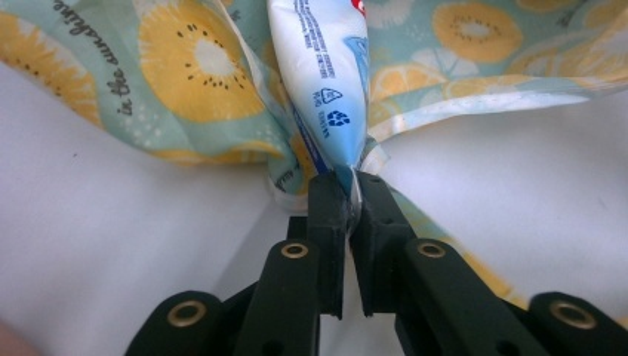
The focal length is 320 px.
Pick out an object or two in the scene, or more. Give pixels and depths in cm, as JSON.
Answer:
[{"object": "tube", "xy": [326, 82], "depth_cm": 8.7}]

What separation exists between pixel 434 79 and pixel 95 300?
17.2 centimetres

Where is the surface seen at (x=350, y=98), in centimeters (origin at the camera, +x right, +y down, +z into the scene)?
(1.0, -2.1, 8.6)

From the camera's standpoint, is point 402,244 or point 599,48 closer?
point 402,244

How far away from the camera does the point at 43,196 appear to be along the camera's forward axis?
0.417 ft

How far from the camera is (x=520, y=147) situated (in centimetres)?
14.5

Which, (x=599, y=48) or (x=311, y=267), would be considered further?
(x=599, y=48)

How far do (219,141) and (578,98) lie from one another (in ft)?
0.39

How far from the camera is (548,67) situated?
6.10 inches

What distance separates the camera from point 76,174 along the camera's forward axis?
0.13 meters

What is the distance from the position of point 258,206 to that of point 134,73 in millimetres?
66

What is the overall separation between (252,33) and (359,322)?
11.9cm

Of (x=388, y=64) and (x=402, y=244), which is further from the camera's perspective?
(x=388, y=64)

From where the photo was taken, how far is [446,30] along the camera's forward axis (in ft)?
0.56

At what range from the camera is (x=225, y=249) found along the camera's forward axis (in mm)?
125

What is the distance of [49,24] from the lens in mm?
78

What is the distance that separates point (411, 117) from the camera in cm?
13.6

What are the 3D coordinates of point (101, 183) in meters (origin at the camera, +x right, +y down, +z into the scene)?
(-0.086, 0.002, 0.129)
